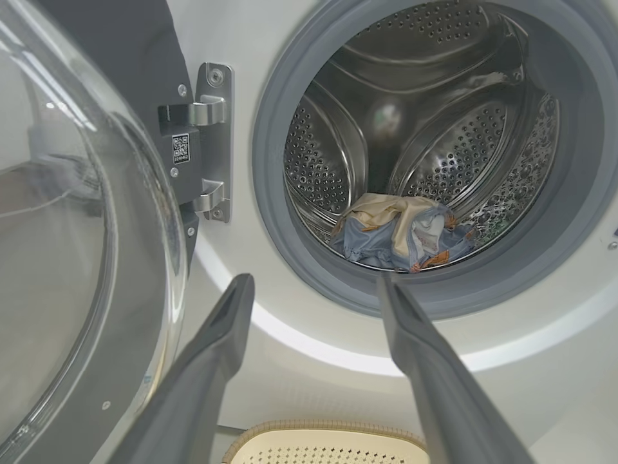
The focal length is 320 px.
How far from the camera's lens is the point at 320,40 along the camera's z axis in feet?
0.65

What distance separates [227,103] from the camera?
221 millimetres

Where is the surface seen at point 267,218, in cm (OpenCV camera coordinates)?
(-3.6, -1.2, 27.5)

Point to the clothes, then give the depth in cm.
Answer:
(402, 232), 36.3 cm

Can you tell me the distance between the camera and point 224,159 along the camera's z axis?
245 millimetres

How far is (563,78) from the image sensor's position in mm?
241

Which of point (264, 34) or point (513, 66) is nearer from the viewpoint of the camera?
point (264, 34)

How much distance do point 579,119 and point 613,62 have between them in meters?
0.06

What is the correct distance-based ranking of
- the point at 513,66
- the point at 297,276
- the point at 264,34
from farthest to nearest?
the point at 513,66, the point at 297,276, the point at 264,34

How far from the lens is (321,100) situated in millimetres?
473

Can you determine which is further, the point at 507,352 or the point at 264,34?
the point at 507,352

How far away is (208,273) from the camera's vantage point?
0.30 metres

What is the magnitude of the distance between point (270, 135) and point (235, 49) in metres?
0.06

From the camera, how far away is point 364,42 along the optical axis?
43.0 centimetres

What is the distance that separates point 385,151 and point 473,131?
0.13 m

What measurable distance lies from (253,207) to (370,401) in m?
0.30

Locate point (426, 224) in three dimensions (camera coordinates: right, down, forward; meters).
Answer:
(0.136, -0.009, 0.366)

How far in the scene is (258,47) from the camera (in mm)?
200
